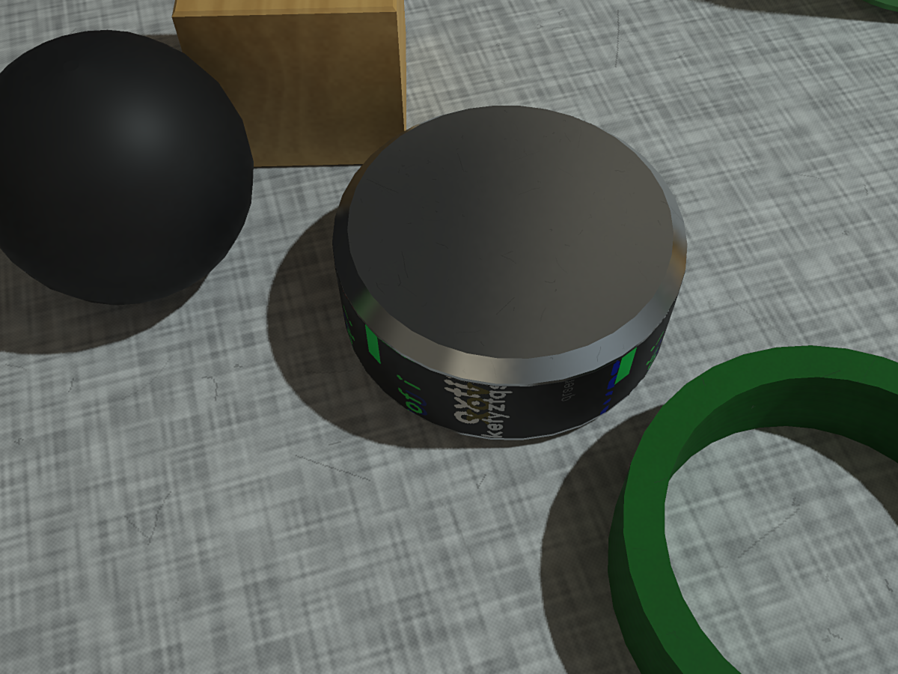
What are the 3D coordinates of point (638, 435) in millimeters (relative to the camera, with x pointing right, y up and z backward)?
(47, -24, -231)

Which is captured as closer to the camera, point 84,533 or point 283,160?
point 84,533

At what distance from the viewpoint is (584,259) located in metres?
0.22

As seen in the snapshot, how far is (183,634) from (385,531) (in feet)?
0.16

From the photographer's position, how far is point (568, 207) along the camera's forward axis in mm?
225

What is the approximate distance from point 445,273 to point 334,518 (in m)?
0.06

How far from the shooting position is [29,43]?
0.31 metres

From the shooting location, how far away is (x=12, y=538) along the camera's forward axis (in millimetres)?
218

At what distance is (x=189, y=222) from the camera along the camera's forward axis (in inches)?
8.52

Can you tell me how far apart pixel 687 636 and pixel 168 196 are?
5.65 inches

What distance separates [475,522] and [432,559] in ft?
0.04

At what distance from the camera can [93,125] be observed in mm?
202

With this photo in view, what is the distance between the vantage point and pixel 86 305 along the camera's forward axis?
254 millimetres

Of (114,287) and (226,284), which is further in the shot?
(226,284)

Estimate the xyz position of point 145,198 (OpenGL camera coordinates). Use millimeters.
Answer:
(-67, 30, -208)

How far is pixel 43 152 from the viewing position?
202 millimetres

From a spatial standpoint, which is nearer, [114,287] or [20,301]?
[114,287]
